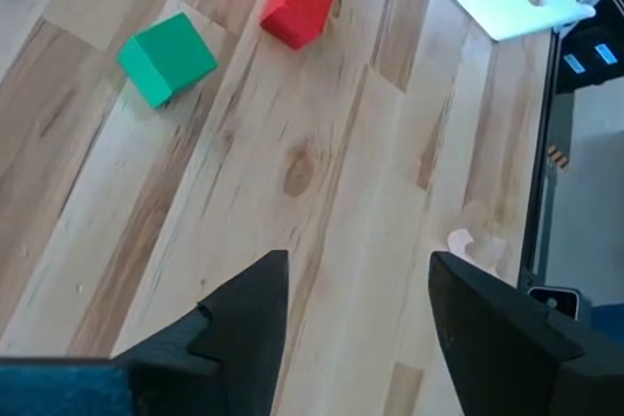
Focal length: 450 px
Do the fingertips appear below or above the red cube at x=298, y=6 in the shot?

below

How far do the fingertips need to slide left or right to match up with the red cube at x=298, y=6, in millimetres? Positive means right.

-27

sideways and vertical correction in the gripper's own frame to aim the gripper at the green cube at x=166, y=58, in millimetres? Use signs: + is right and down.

(-85, -45)

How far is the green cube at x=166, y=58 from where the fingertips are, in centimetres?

15.4

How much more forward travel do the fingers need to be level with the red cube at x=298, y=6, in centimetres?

18.2

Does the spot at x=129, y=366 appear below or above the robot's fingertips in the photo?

below

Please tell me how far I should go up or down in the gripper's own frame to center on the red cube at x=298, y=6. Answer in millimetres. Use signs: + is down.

-71

